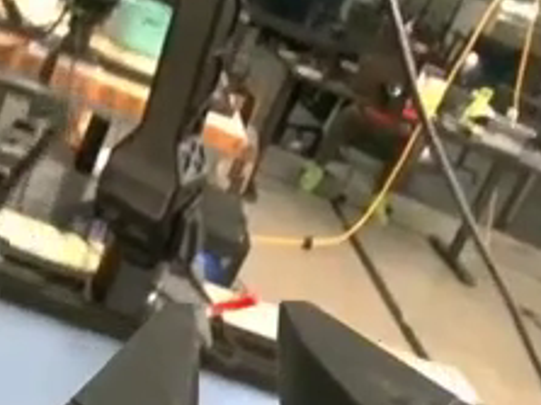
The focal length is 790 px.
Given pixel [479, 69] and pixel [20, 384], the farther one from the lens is pixel [479, 69].
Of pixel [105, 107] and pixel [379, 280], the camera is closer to pixel [105, 107].
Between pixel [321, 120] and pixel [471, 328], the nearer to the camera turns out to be pixel [471, 328].
